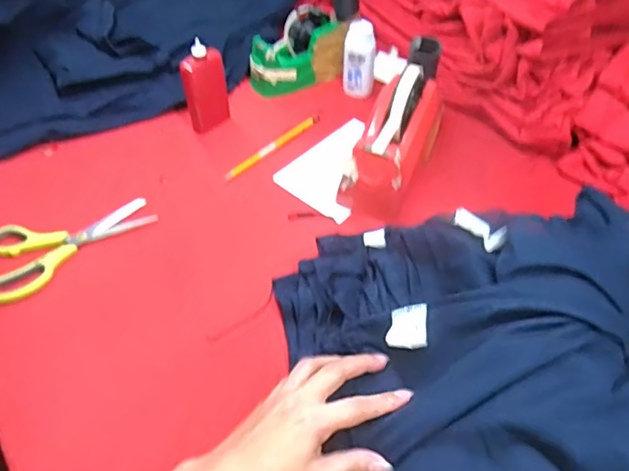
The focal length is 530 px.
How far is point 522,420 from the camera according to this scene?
0.348 meters

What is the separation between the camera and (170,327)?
54.0 centimetres

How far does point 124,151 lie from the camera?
28.23 inches

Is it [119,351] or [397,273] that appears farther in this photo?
[119,351]

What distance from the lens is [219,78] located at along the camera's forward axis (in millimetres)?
706

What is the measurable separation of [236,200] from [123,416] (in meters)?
0.276

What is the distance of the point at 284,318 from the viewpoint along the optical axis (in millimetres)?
534

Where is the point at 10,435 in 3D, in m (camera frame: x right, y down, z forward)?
(-0.264, 0.173, 0.465)

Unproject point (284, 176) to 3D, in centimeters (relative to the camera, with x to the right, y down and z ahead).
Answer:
(-3.9, -7.6, 68.3)

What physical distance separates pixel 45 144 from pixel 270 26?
40.2 centimetres

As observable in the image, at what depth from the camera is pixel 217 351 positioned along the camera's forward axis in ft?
1.711

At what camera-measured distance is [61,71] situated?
77.4 cm

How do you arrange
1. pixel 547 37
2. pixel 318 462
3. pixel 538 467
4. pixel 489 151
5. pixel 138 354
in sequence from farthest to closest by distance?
pixel 489 151 → pixel 547 37 → pixel 138 354 → pixel 318 462 → pixel 538 467

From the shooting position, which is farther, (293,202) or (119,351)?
(293,202)

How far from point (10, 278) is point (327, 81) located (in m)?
0.514

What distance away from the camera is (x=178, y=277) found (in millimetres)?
575

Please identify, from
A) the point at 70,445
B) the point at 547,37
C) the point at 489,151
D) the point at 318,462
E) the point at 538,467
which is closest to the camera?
the point at 538,467

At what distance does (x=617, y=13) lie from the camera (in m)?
0.680

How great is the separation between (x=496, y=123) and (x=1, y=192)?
2.120 ft

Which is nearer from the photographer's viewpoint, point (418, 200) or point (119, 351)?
point (119, 351)

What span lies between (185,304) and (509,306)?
32.4 centimetres

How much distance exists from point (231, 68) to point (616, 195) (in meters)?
0.568

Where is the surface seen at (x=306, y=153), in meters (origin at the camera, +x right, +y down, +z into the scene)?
(-0.010, -0.109, 0.711)
